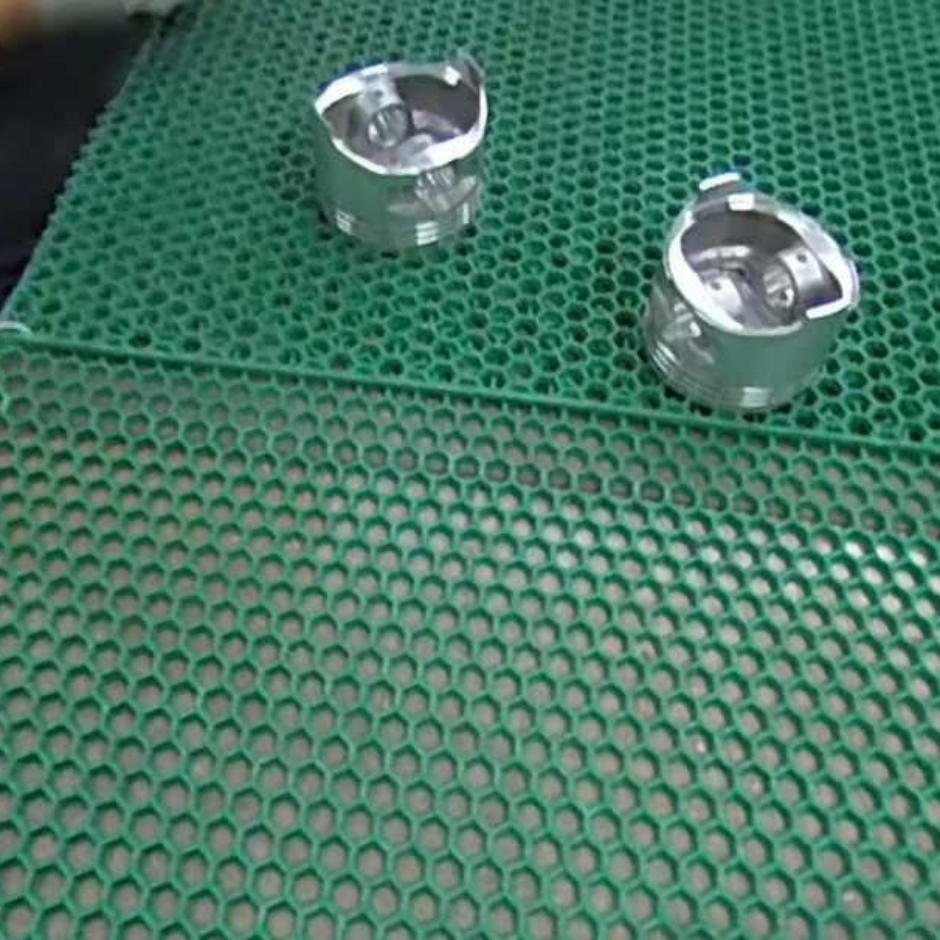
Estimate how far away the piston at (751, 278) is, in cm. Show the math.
Opposite edges: (792, 206), (693, 401)
True span ≈ 8.6 cm
Span in the image = √((792 - 693)² + (401 - 206)²) = 219 px
Focal length ≈ 1000 px
Depth = focal length × true span / span in the image = 1000 × 8.6 / 219 = 39.3 cm
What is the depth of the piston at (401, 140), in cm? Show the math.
Opposite edges: (400, 61), (400, 251)
True span ≈ 8.3 cm
Span in the image = 251 - 61 = 190 px
Depth = focal length × true span / span in the image = 1000 × 8.3 / 190 = 43.7 cm
